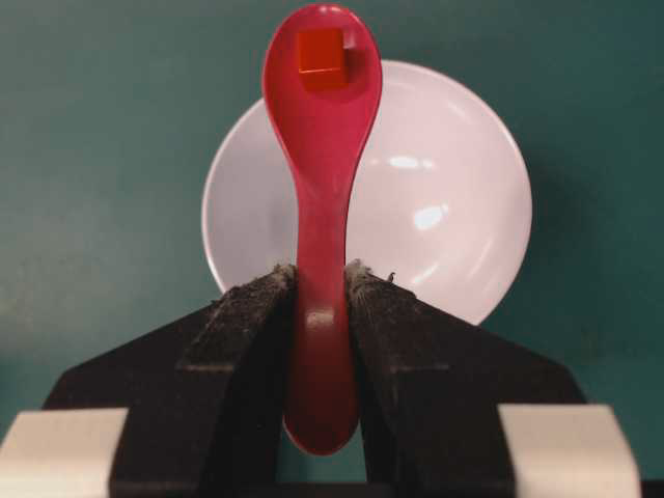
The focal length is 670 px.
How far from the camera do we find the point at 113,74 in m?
0.44

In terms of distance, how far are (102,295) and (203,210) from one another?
10.8 centimetres

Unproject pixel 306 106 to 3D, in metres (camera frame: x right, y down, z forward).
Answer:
(-0.005, -0.038, 0.170)

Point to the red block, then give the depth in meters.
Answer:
[320, 53], 0.167 meters

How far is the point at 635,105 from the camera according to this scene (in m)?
0.39

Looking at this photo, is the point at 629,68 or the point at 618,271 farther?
the point at 629,68

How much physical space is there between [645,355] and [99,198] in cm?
32.2

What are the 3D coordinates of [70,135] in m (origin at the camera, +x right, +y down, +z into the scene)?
(-0.163, -0.078, 0.427)

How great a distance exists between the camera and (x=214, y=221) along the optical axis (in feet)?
1.07

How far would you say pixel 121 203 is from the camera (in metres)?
0.41

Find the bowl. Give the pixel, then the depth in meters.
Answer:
(457,198), 0.361 meters

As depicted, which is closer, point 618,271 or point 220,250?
point 220,250

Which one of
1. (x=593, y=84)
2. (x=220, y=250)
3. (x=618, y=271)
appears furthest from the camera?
(x=593, y=84)

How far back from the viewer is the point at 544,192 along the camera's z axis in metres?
0.38

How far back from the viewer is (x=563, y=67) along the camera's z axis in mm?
400

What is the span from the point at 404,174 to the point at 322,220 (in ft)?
0.74

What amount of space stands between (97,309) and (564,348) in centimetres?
26.1

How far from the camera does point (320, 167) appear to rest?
0.17 metres

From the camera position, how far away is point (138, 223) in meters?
0.40
